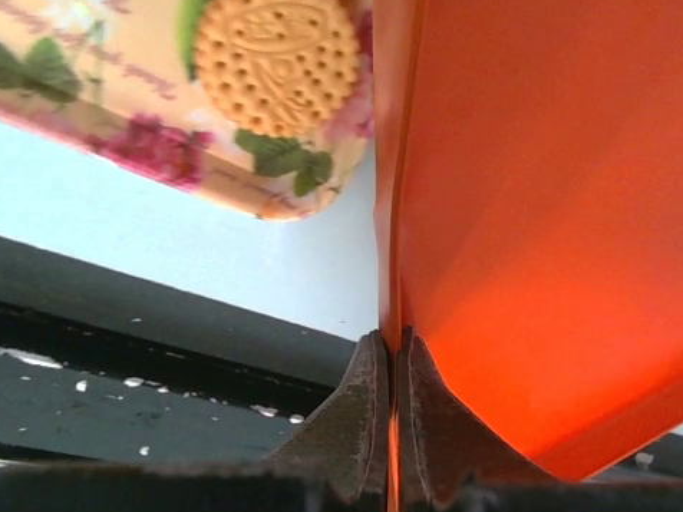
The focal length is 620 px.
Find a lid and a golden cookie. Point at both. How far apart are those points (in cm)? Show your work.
Lid: at (677, 152), depth ≈ 17.6 cm
Golden cookie: at (276, 32), depth ≈ 17.7 cm
Difference across the image ≈ 12.0 cm
Depth difference = 17.7 − 17.6 = 0.1 cm
Total distance = √(difference across the image² + depth difference²) = √(12.0² + 0.1²) = 12.0 cm
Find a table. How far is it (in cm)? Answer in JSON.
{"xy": [283, 270], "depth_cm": 23.0}
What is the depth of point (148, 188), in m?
0.202
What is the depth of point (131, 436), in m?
0.240
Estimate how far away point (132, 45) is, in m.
0.178
